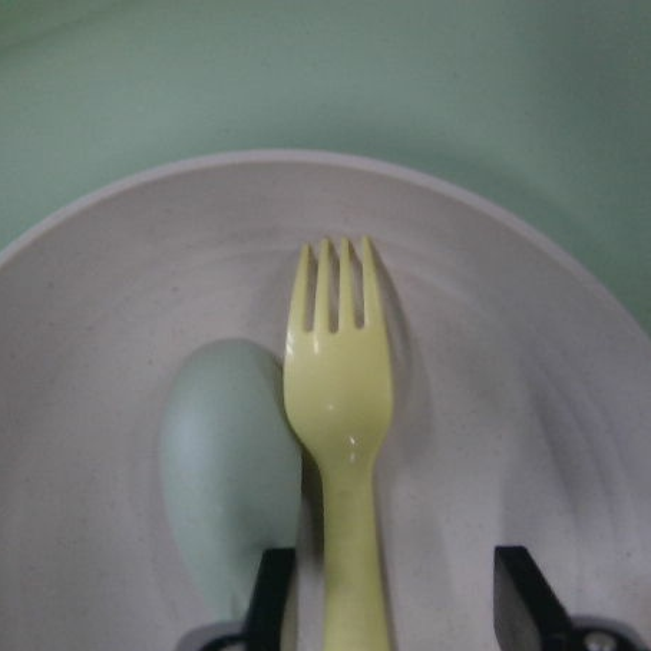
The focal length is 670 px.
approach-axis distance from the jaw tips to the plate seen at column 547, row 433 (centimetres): 1.4
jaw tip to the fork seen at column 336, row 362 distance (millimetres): 56
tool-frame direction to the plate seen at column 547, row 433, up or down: up
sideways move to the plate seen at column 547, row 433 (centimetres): right: 4.0
